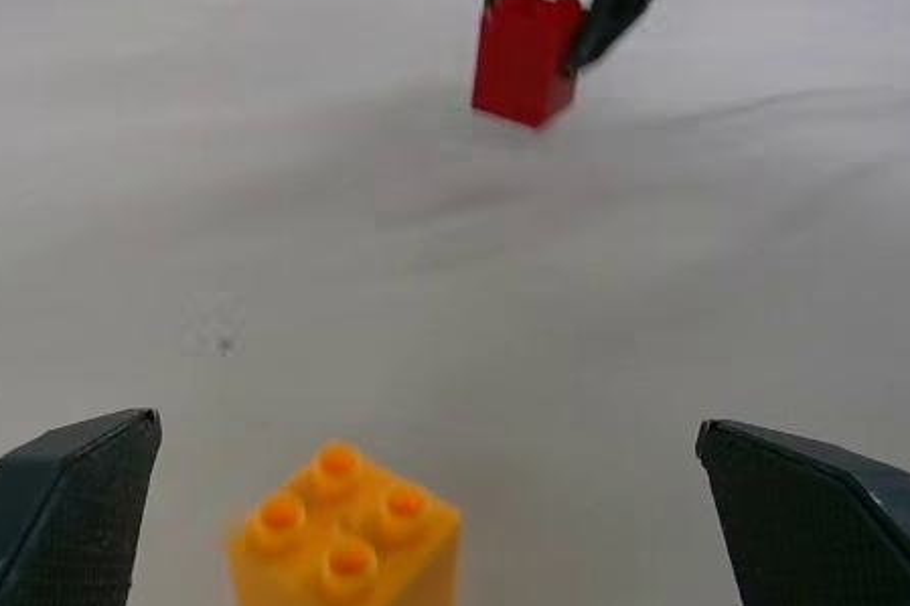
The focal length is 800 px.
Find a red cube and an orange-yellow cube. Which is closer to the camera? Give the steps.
Red cube: pixel (525, 43), depth ≈ 32.9 cm
Orange-yellow cube: pixel (345, 560), depth ≈ 14.2 cm
Comparison: 14.2 < 32.9
Closer to the camera: orange-yellow cube
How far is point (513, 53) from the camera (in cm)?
33.5
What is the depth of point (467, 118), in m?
0.366
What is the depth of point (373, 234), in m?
0.296
